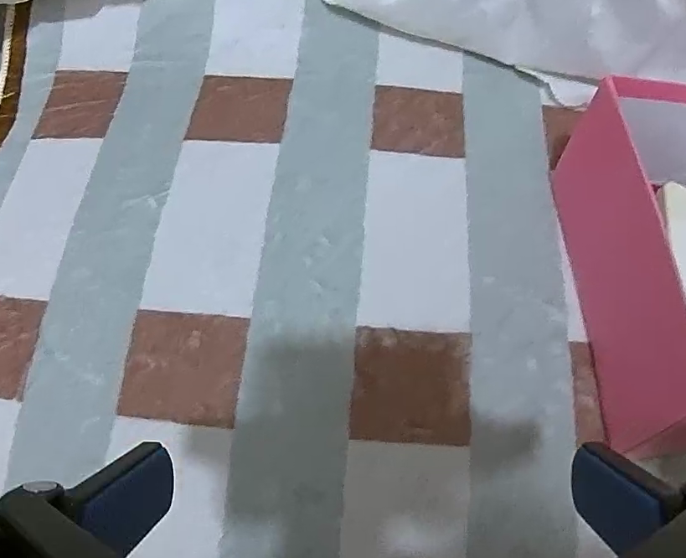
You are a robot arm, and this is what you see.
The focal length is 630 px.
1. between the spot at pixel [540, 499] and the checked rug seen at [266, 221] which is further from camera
It's the checked rug seen at [266, 221].
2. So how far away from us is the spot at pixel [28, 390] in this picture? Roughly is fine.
Close to 349 mm.
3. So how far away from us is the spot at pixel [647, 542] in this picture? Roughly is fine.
73 mm, roughly.
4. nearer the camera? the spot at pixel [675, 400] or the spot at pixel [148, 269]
The spot at pixel [675, 400] is the nearer one.
